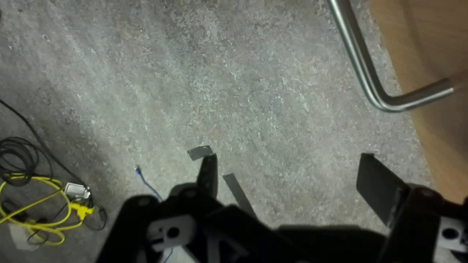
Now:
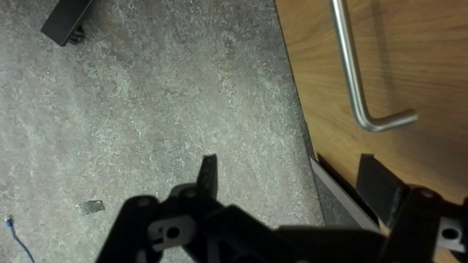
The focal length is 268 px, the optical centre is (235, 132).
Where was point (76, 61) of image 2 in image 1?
[163, 12]
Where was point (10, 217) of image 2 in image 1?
[137, 166]
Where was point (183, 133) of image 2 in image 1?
[279, 68]
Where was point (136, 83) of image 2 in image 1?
[224, 23]
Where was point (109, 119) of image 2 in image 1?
[204, 66]
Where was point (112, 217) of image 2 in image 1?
[220, 160]
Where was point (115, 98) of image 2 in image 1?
[206, 43]
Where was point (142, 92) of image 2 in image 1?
[231, 31]
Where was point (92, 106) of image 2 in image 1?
[186, 56]
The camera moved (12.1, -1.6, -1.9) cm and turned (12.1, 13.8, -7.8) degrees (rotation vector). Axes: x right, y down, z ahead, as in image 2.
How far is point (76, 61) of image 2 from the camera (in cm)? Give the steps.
Same point in image 1: (163, 12)
Lens distortion: small
Corrected for the turn = (163, 12) rotated by (-12.1, -13.8, 7.8) degrees = (110, 55)
Parallax in x = 110 - 76 = 34 px
Pixels from centre = 110 - 235 = -125 px
Depth = (focal length · move right - pixels from centre · move ahead) / parallax = (268 · 12.1 - (-125) · (-1.9)) / 34 = (3242.8 - 237.5) / 34 = 3005.3 / 34 = 88.4 cm
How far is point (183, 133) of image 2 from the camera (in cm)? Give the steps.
Same point in image 1: (279, 68)
Lens distortion: small
Corrected for the turn = (279, 68) rotated by (-12.1, -13.8, 7.8) degrees = (218, 128)
Parallax in x = 218 - 183 = 35 px
Pixels from centre = 218 - 235 = -17 px
Depth = (focal length · move right - pixels from centre · move ahead) / parallax = (268 · 12.1 - (-17) · (-1.9)) / 35 = (3242.8 - 32.3) / 35 = 3210.5 / 35 = 91.7 cm
